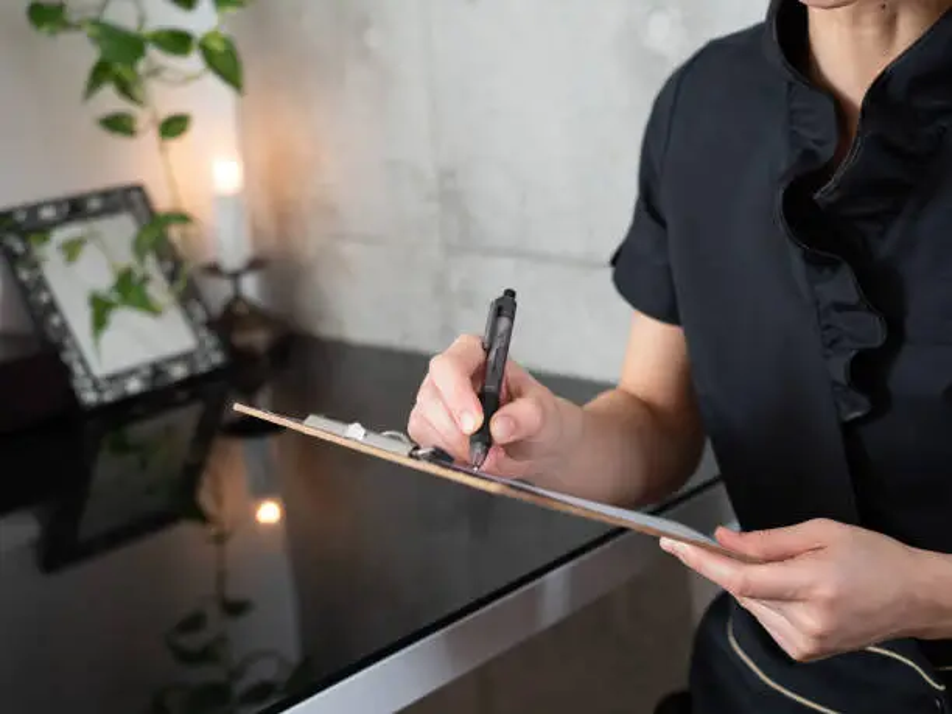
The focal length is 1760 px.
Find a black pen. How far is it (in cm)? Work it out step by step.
Location: (493, 371)
Opposite edges: (478, 467), (507, 290)
Apparent size = √((507 - 478)² + (467 - 290)²) = 179 px
Real size ≈ 11.8 cm
Distance from the camera = focal length · real size / apparent size = 1760 · 11.8 / 179 = 116.0 cm
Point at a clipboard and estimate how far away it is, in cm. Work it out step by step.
Location: (481, 478)
Opposite edges: (234, 408), (742, 557)
Apparent size = √((742 - 234)² + (557 - 408)²) = 529 px
Real size ≈ 33.0 cm
Distance from the camera = focal length · real size / apparent size = 1760 · 33.0 / 529 = 109.8 cm
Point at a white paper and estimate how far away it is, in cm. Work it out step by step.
Location: (610, 512)
Opposite edges: (473, 472), (716, 543)
Apparent size = √((716 - 473)² + (543 - 472)²) = 253 px
Real size ≈ 15.2 cm
Distance from the camera = focal length · real size / apparent size = 1760 · 15.2 / 253 = 105.7 cm
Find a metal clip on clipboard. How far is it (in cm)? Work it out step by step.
Location: (380, 439)
Opposite edges: (305, 419), (451, 461)
Apparent size = √((451 - 305)² + (461 - 419)²) = 152 px
Real size ≈ 9.7 cm
Distance from the camera = focal length · real size / apparent size = 1760 · 9.7 / 152 = 112.3 cm
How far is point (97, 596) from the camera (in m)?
1.47
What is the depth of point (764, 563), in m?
1.08
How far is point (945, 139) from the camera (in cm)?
118.1
